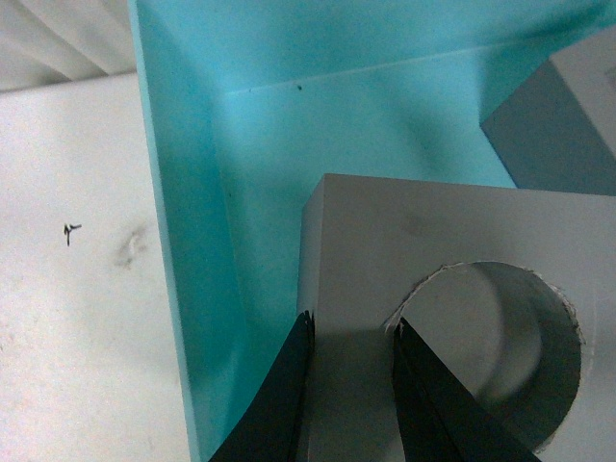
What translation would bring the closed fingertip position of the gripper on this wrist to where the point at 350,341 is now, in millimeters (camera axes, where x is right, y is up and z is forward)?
(2, -4, -8)

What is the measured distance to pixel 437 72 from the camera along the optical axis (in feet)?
0.904

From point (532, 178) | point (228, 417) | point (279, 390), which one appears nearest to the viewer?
point (279, 390)

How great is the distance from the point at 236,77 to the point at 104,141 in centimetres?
10.7

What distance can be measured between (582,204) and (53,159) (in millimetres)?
312

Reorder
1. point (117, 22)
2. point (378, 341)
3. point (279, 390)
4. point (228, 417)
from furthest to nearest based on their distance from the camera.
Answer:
point (117, 22) > point (228, 417) > point (378, 341) > point (279, 390)

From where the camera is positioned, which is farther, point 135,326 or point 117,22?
point 135,326

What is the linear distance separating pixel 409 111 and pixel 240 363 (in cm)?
20.3

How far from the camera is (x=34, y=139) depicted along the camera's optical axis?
10.86 inches

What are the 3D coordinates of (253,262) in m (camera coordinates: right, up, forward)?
(-0.036, -0.017, 0.252)

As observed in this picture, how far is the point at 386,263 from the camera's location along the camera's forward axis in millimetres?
97

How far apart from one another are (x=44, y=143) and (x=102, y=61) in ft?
0.245

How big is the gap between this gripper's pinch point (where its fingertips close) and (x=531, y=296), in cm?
5.4

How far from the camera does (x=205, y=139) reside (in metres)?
0.241

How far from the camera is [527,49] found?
276 millimetres

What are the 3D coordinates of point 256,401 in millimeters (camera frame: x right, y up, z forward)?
(-9, -30, 70)

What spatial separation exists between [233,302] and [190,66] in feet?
0.460

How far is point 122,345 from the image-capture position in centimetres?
25.1

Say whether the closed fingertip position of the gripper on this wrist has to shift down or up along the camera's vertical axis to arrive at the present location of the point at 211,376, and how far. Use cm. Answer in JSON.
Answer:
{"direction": "down", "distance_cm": 4.1}

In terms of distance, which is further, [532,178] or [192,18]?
[532,178]

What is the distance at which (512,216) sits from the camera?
0.101m

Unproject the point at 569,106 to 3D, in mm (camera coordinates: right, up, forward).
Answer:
(133, 66, 193)

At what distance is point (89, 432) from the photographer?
243mm

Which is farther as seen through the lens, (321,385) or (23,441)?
(23,441)

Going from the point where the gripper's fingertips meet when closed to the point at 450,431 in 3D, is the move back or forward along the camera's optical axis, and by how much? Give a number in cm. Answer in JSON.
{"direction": "back", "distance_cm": 3.7}

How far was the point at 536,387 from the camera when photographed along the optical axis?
0.350 ft

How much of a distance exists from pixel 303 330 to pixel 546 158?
0.674 feet
